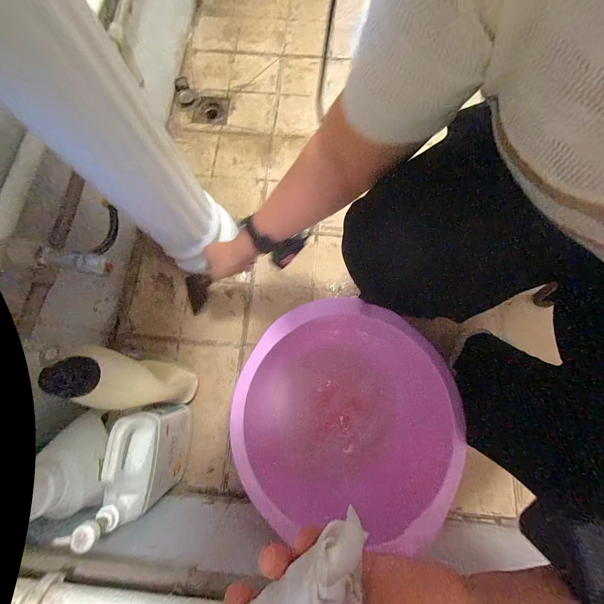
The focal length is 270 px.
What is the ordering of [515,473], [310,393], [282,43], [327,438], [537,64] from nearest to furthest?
[537,64], [515,473], [327,438], [310,393], [282,43]

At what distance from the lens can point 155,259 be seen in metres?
0.651

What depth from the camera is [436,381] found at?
0.514m

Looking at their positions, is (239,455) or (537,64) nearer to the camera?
(537,64)

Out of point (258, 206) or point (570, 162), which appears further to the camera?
point (258, 206)

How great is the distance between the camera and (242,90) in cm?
78.8

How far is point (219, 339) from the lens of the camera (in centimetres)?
61.5

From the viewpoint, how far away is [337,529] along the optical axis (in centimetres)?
15.8

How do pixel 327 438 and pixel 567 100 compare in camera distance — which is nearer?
pixel 567 100

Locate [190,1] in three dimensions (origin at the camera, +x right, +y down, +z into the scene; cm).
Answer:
(-34.0, -91.8, 82.5)

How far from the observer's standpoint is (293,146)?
2.460ft

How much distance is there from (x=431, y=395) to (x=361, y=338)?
16.7 cm

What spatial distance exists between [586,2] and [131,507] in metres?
0.589

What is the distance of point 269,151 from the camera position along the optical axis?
745 mm

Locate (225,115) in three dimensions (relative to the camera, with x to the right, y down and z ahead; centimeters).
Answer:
(-21.7, -52.9, 76.9)

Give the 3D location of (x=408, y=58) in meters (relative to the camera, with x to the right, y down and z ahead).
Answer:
(0.066, -0.152, 0.168)

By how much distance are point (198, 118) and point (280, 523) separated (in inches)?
37.36

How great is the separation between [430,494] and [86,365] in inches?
21.31

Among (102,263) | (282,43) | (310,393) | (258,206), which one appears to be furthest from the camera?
(282,43)

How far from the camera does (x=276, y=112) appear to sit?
77.3 cm

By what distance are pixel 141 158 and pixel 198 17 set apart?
785 mm

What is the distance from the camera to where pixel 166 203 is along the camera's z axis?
43.5 cm

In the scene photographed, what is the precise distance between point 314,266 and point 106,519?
1.845ft
